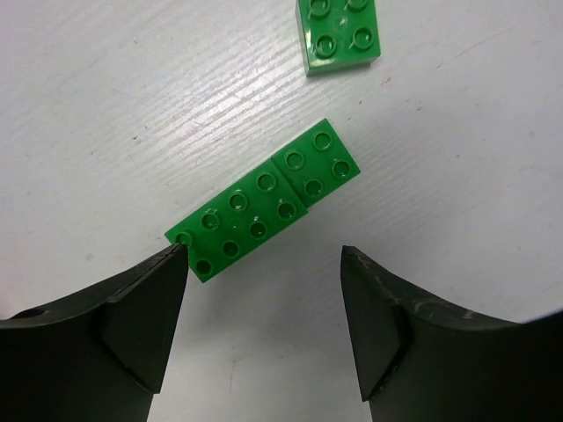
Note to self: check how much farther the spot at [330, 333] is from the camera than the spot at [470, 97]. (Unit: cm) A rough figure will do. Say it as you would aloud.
Three centimetres
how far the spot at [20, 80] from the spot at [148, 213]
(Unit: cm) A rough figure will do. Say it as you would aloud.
Nine centimetres
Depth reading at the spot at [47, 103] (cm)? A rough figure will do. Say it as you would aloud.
Seventeen centimetres
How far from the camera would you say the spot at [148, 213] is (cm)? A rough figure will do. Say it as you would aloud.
Eighteen centimetres
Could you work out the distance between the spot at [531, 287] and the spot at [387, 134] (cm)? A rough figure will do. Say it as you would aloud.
Twelve centimetres
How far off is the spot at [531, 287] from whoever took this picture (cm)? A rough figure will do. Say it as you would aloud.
Nineteen centimetres
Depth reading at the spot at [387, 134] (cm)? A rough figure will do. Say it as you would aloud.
Seventeen centimetres
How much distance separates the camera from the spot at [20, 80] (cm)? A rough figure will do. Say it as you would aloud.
Seventeen centimetres
